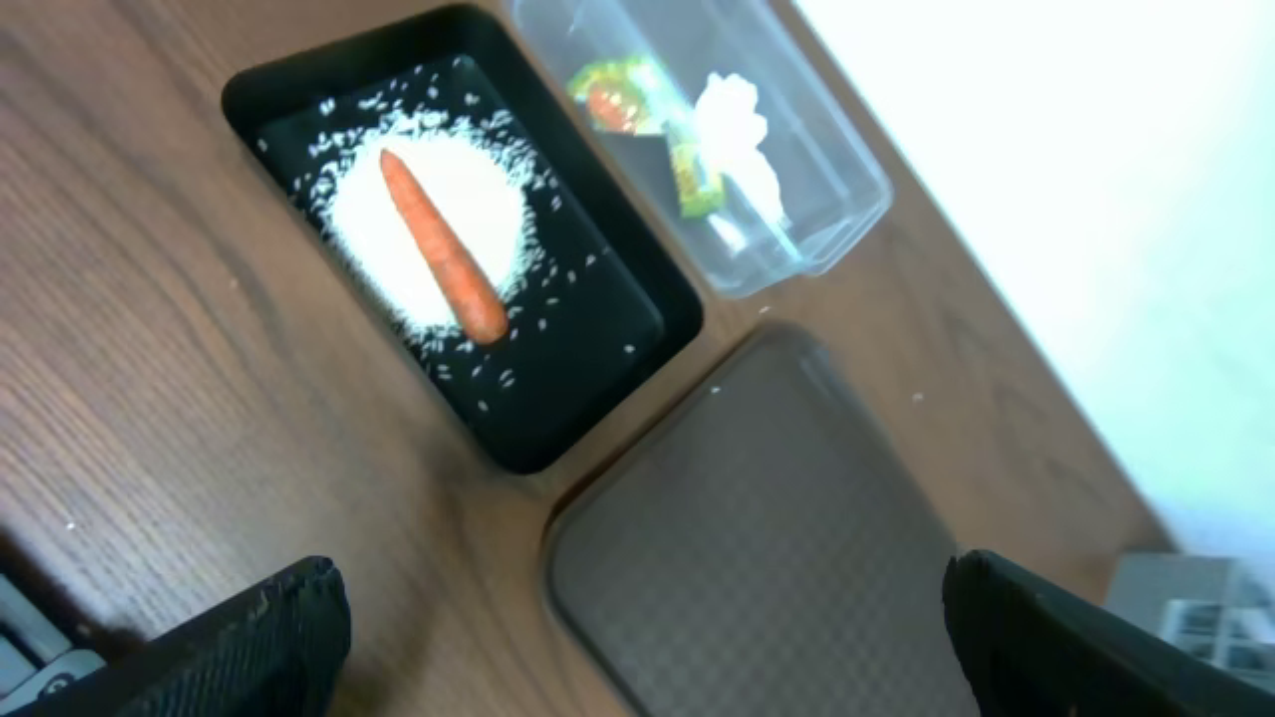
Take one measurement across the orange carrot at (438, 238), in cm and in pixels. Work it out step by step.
Actual size: about 13.5 cm
Edges: (389, 151), (495, 338)
Size in the image = sqrt((495 - 389)^2 + (338 - 151)^2) = 215 px
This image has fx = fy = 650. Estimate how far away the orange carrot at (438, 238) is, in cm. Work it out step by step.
Depth = focal length * actual size / size in the image = 650 * 13.5 / 215 = 40.8 cm
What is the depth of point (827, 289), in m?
0.57
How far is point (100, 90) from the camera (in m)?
0.35
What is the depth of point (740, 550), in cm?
46.1
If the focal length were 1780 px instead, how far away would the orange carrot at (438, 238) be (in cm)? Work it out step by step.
Depth = focal length * actual size / size in the image = 1780 * 13.5 / 215 = 111.8 cm
